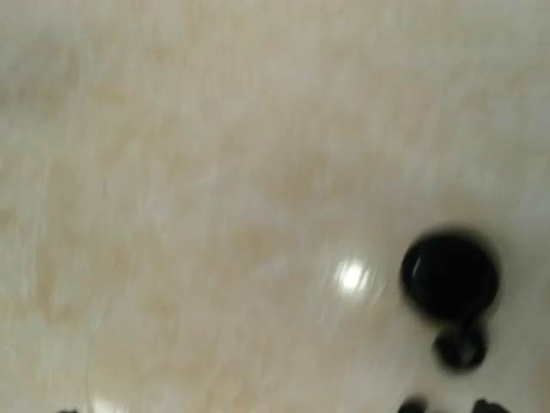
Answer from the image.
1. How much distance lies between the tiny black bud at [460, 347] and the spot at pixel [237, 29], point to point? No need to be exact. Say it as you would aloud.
Thirty centimetres.
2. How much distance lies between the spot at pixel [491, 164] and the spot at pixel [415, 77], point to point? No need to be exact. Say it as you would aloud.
Eight centimetres.
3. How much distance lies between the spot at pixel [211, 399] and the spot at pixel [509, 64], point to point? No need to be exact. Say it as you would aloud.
Twenty-eight centimetres.
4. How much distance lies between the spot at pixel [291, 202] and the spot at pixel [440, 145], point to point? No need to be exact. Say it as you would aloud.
Ten centimetres.
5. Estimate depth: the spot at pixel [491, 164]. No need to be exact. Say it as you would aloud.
Twenty-four centimetres.
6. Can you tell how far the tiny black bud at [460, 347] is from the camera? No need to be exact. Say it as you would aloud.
Twenty centimetres.
